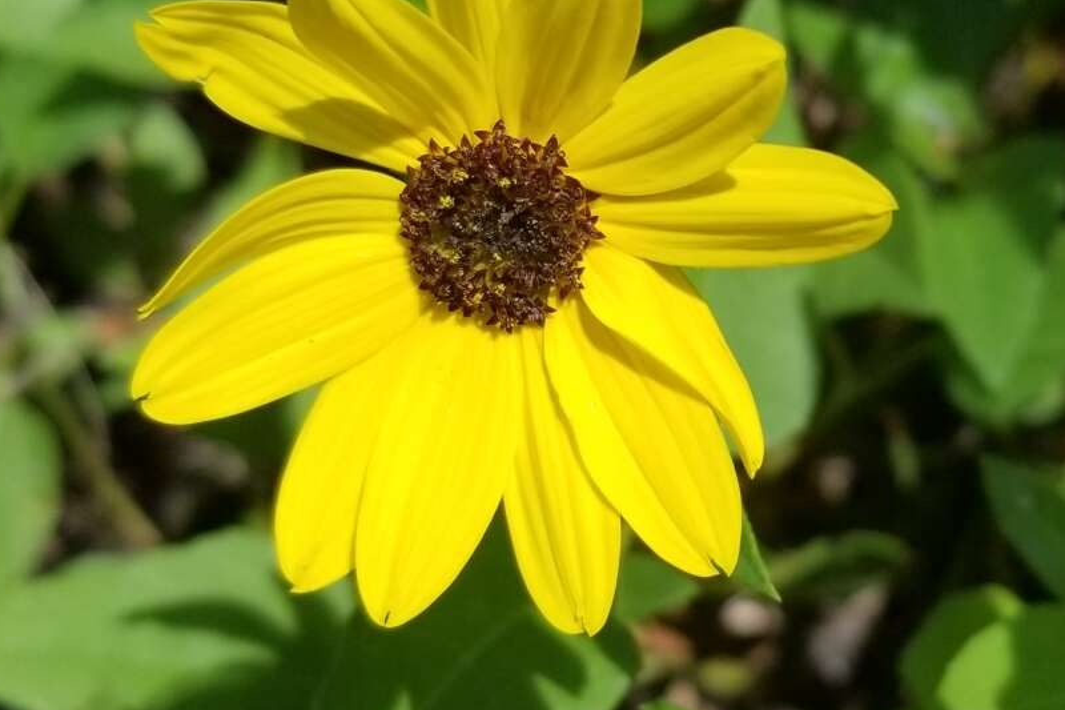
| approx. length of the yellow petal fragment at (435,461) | 1 in |
